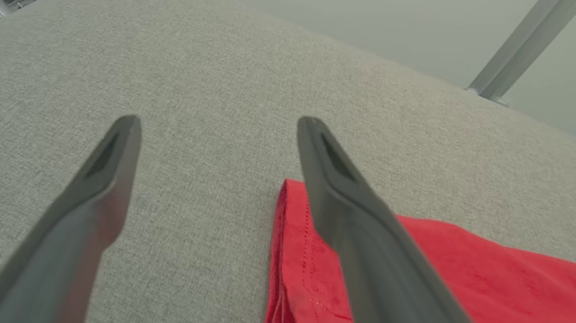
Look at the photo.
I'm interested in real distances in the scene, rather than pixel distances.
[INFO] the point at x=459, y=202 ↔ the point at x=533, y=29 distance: 58 cm
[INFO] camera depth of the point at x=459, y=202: 33 cm
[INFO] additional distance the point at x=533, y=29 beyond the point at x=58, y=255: 68 cm
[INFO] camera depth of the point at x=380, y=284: 8 cm
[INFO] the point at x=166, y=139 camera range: 26 cm
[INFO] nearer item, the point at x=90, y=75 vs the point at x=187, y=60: the point at x=90, y=75
